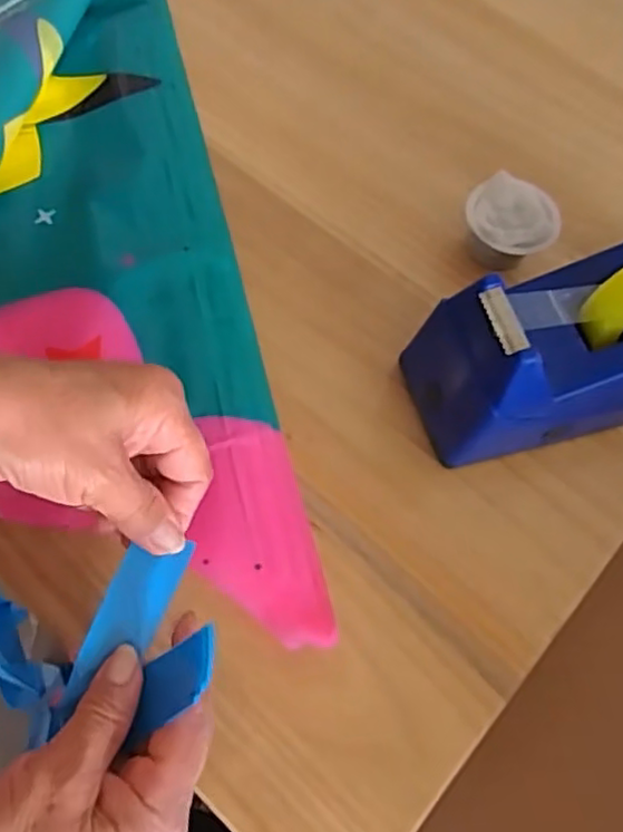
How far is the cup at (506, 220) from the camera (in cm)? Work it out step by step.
Edge pixels: (504, 170), (504, 270)
Physical size ≈ 5.9 cm
Size in pixels = 270 - 170 = 100 px
Focal length ≈ 720 px
Depth = focal length × physical size / size in pixels = 720 × 5.9 / 100 = 42.5 cm
